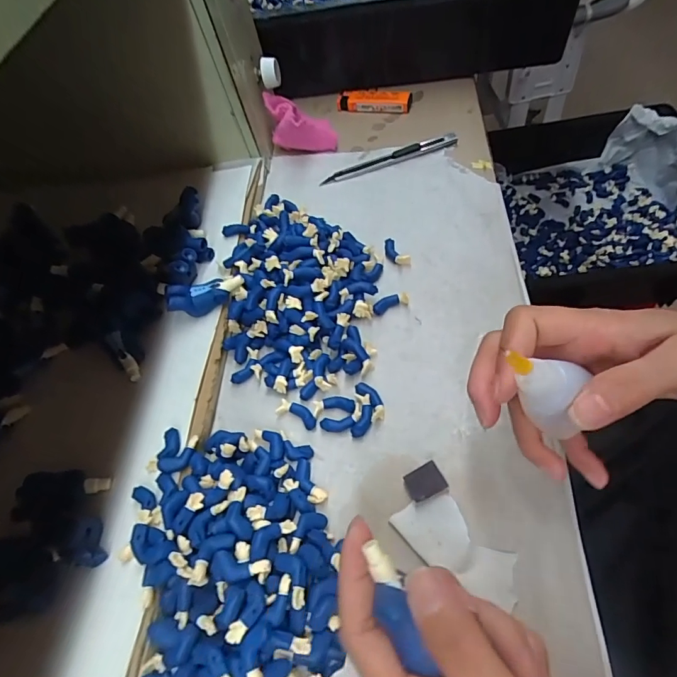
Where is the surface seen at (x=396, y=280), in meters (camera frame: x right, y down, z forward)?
(0.047, -0.046, 0.350)

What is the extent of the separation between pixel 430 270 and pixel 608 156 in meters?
0.53

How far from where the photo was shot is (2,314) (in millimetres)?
360

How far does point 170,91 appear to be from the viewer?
380mm

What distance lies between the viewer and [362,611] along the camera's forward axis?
0.536 ft

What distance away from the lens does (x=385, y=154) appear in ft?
1.41

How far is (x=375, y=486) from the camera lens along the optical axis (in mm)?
268

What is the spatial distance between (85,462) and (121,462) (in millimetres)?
23

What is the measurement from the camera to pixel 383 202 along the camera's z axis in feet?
1.32

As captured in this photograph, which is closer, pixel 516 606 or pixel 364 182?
pixel 516 606

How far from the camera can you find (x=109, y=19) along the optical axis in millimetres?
339

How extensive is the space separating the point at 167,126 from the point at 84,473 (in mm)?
303

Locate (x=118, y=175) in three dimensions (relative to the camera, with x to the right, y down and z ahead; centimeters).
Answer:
(-21.2, -15.7, 43.3)

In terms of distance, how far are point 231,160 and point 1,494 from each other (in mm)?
326

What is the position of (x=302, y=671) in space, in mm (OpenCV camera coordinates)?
(-18, 167, 218)

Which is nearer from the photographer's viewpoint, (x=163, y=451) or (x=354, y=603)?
(x=354, y=603)

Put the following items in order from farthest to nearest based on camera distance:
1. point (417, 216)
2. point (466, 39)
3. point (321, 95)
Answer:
1. point (321, 95)
2. point (466, 39)
3. point (417, 216)

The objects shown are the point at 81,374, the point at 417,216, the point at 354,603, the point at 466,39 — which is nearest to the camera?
the point at 354,603

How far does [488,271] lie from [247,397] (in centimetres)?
20.9

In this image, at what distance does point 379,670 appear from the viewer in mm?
152

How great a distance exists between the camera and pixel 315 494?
266 millimetres

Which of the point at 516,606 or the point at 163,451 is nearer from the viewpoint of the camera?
the point at 516,606

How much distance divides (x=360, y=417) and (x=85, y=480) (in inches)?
6.95
